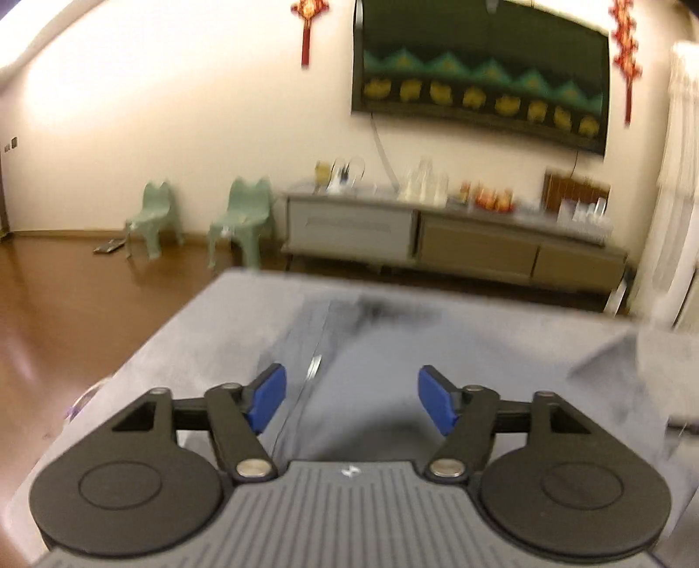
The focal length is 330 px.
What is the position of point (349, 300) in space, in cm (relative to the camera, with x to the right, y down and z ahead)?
(-0.7, 0.5, 56.5)

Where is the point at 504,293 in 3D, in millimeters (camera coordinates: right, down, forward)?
(778, -21, 1557)

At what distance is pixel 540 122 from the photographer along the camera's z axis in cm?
127.9

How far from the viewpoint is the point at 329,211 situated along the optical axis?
149.8 cm

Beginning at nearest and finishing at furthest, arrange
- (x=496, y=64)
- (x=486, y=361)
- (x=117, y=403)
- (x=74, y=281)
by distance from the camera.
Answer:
(x=117, y=403) → (x=486, y=361) → (x=496, y=64) → (x=74, y=281)

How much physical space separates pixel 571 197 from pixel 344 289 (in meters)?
1.591

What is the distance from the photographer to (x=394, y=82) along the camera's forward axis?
1338 millimetres

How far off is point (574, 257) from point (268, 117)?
5.807 feet

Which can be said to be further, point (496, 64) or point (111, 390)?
point (496, 64)

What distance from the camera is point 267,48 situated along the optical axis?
138.0 cm

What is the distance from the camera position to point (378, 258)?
155.0 centimetres

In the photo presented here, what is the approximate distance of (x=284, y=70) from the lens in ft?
4.738

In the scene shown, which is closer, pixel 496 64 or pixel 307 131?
pixel 496 64

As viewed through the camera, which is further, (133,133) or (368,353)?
(133,133)

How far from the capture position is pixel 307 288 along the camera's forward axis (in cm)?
59.6

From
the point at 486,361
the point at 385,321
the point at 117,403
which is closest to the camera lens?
the point at 117,403

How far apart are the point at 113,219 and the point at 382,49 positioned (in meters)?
2.341

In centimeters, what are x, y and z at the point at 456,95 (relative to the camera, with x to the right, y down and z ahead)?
(50.0, -98.2, 131.2)

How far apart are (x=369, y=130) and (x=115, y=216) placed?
2.098 m

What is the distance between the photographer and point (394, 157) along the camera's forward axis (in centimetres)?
160.2

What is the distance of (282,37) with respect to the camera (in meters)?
1.341

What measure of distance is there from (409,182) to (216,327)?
50.28 inches

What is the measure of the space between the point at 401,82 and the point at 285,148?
2.391 feet
